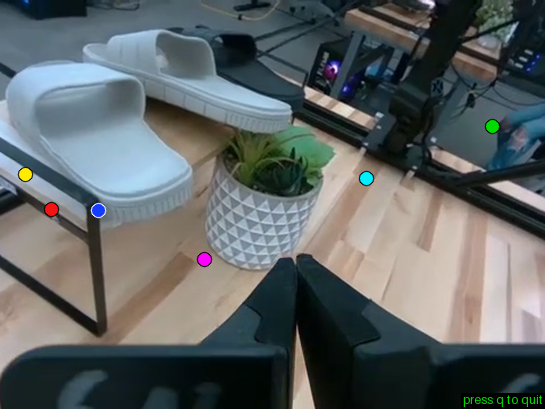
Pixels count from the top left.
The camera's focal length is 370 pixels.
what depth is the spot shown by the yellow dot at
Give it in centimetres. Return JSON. {"result_cm": 28.0}
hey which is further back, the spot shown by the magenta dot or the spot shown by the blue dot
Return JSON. {"result": "spot shown by the magenta dot"}
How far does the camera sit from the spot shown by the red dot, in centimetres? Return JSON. {"result_cm": 28.0}
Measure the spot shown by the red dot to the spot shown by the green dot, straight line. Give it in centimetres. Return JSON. {"result_cm": 339.4}
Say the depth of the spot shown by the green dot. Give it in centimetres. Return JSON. {"result_cm": 299.9}
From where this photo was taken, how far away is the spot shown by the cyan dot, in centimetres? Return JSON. {"result_cm": 71.8}
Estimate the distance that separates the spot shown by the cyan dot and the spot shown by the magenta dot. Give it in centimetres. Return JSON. {"result_cm": 38.5}
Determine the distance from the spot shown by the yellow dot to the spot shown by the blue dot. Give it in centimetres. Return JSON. {"result_cm": 7.7}
